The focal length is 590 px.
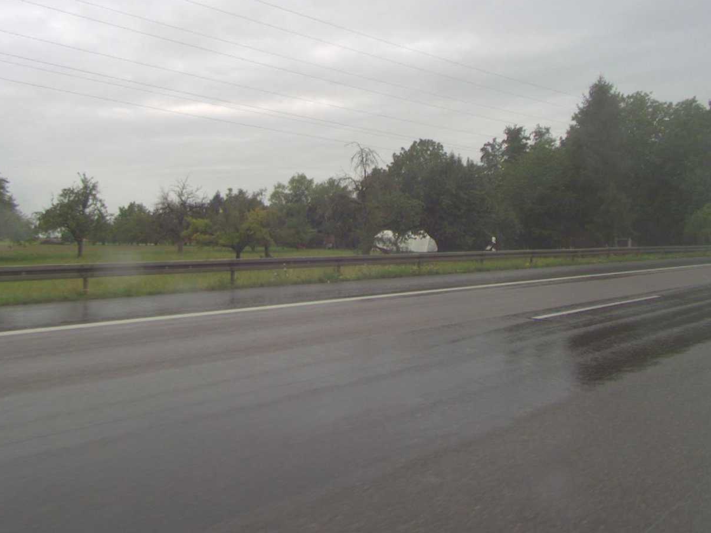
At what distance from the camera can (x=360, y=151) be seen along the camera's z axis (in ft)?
144

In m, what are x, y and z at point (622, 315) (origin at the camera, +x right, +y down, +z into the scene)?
(4.58, 0.79, 10.71)

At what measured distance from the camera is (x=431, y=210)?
49.6 m

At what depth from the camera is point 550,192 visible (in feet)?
185

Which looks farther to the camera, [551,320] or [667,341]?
[551,320]

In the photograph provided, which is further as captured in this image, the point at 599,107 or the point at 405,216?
the point at 599,107

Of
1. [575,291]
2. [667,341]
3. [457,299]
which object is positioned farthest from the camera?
[575,291]

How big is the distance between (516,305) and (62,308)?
8847 mm

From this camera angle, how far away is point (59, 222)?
152 ft

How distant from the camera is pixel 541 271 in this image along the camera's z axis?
72.9ft

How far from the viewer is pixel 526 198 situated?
59.4m

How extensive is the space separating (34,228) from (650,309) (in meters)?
46.8

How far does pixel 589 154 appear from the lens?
178 ft

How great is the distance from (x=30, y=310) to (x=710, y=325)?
37.7ft

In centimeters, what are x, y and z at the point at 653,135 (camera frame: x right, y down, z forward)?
(2978, -1282, 6155)

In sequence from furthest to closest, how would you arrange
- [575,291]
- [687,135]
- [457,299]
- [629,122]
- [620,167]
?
1. [629,122]
2. [687,135]
3. [620,167]
4. [575,291]
5. [457,299]

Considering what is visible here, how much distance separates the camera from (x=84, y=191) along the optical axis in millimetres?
48035

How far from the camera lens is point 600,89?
5460cm

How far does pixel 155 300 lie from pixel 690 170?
61.9m

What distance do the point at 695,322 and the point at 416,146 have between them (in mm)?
72119

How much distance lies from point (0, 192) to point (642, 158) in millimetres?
60748

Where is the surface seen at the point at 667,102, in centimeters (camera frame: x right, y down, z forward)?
(3535, -1815, 6958)

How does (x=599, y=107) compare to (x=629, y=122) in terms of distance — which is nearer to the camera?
(x=599, y=107)
